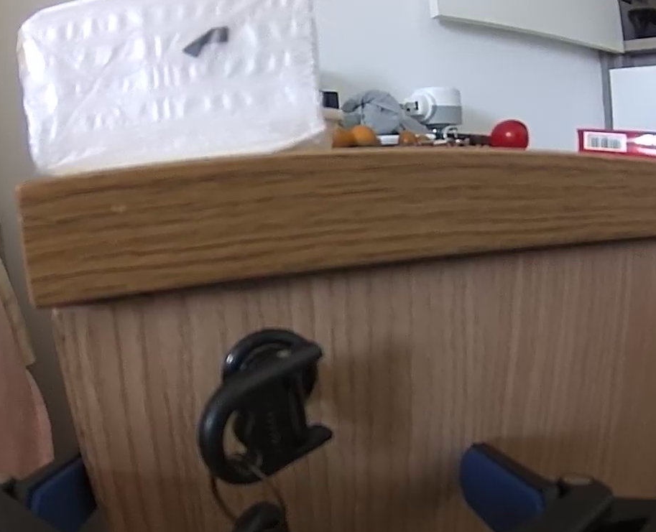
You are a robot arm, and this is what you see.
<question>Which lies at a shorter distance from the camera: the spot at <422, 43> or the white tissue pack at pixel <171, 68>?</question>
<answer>white tissue pack at pixel <171, 68></answer>
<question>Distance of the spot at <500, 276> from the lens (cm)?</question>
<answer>13.6</answer>
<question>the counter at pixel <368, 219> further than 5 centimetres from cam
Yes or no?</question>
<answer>yes</answer>
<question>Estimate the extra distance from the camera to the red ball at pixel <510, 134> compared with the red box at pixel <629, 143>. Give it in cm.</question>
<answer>5.2</answer>
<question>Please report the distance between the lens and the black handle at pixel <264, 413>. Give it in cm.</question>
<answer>9.9</answer>
